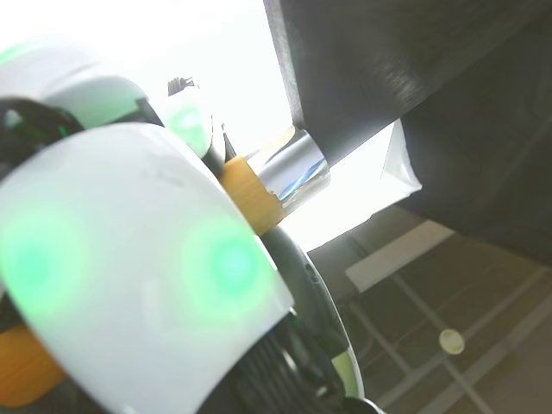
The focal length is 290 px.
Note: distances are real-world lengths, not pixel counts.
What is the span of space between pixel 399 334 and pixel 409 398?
16.24 inches

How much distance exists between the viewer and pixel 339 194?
0.679 meters

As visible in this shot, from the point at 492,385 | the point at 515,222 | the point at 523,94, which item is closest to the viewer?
the point at 523,94

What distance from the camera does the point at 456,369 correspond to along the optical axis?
1859mm

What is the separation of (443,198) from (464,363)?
1610 mm

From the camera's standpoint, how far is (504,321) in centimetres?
197.6

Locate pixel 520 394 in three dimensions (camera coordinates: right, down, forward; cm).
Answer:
(147.8, 102.8, 175.3)

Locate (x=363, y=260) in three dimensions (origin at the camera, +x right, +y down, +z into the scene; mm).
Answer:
(533, 200, 2000)

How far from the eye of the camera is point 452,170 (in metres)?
0.734

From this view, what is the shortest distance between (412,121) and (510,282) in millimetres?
2145

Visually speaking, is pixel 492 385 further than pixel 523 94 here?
Yes

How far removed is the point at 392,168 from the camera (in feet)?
2.235

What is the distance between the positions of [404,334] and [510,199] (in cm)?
149.4

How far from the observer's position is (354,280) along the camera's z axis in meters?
1.950

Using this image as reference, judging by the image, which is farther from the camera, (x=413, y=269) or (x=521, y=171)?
(x=413, y=269)

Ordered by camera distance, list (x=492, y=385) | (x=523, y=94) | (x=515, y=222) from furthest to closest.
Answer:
(x=492, y=385) → (x=515, y=222) → (x=523, y=94)

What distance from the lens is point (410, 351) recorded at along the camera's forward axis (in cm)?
196.0

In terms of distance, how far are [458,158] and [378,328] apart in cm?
164.1

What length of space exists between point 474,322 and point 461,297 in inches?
7.56

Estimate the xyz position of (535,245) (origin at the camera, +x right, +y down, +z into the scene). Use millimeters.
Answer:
(760, 41, 849)

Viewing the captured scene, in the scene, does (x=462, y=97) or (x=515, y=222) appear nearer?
(x=462, y=97)

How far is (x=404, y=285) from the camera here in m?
2.204

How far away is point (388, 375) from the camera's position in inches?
75.17
